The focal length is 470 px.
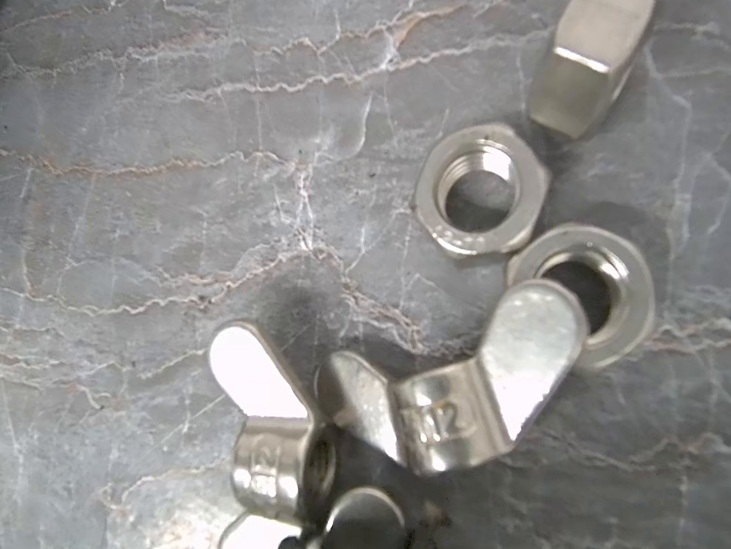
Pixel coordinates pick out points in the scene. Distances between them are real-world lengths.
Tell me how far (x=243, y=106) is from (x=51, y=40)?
75 millimetres

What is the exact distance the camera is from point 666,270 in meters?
0.094

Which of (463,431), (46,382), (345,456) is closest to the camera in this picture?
(463,431)

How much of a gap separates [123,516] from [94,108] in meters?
0.106

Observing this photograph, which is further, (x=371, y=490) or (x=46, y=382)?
(x=46, y=382)

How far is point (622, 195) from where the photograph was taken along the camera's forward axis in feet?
0.322

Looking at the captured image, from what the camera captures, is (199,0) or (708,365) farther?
(199,0)

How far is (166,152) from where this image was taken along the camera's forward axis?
12.9 cm

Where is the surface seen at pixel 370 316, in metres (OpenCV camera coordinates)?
(0.001, 0.009, 0.107)

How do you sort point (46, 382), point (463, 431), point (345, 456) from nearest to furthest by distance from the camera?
point (463, 431)
point (345, 456)
point (46, 382)

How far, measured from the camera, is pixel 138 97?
135 mm

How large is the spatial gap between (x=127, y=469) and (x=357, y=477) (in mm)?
62

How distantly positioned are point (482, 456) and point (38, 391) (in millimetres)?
122

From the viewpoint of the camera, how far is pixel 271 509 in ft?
0.294

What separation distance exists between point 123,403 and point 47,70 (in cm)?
10.0

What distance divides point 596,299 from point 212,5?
0.120m

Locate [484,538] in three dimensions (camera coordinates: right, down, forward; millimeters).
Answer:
(24, 49, 94)

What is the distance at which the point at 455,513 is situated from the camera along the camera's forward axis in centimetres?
9.6

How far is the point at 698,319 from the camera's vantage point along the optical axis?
0.091 m

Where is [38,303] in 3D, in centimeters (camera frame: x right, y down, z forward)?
(-9.4, 0.8, 13.3)

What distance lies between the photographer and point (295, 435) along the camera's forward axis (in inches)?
3.49

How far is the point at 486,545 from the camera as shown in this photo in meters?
0.094

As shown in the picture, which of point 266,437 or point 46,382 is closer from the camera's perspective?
point 266,437
